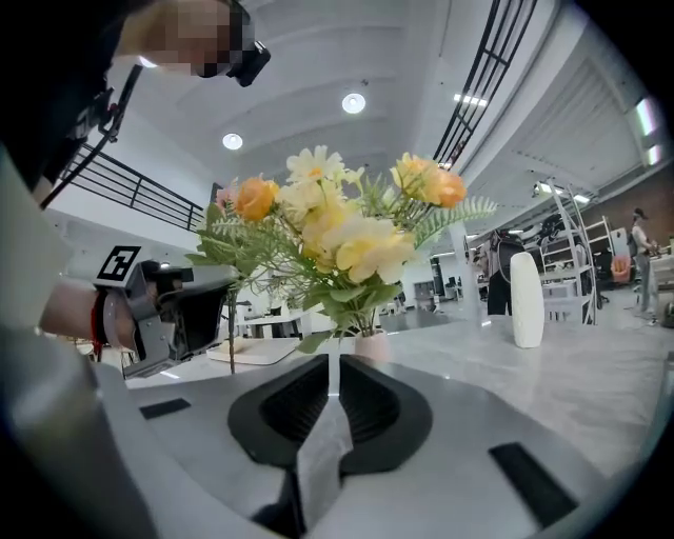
The range from the camera to point (214,192) is 11.4 ft.
Looking through the camera, point (424,367) is about 1.0 ft away.
Point (214,192) and point (424,367) are 17.6 ft apart.
